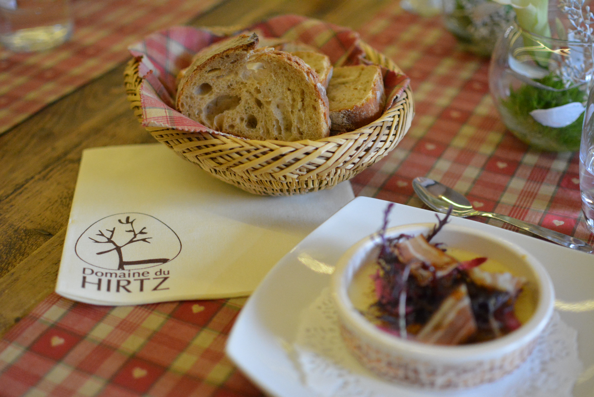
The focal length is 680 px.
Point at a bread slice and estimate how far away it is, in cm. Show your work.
Position in the image: (255, 93)
Endpoints: (183, 76), (327, 110)
Apparent span = √((327 − 183)² + (110 − 76)²) = 148 px
True span ≈ 11.6 cm
Depth = focal length × true span ÷ apparent span = 680 × 11.6 ÷ 148 = 53.3 cm
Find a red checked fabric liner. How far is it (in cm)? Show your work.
Position in the image: (190, 41)
Endpoints: (140, 74), (406, 76)
Apparent span = √((406 − 140)² + (76 − 74)²) = 266 px
True span ≈ 24.6 cm
Depth = focal length × true span ÷ apparent span = 680 × 24.6 ÷ 266 = 62.9 cm
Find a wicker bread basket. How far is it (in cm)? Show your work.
Position in the image: (285, 156)
Endpoints: (157, 140), (402, 137)
Apparent span = √((402 − 157)² + (140 − 137)²) = 245 px
True span ≈ 17.7 cm
Depth = focal length × true span ÷ apparent span = 680 × 17.7 ÷ 245 = 49.1 cm
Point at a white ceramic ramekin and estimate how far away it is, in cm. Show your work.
Position in the image: (442, 357)
Endpoints: (342, 325), (552, 311)
Apparent span = √((552 − 342)² + (325 − 311)²) = 210 px
True span ≈ 11.6 cm
Depth = focal length × true span ÷ apparent span = 680 × 11.6 ÷ 210 = 37.6 cm
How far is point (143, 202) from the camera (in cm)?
54.2
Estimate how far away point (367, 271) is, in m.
0.421
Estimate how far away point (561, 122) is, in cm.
55.4
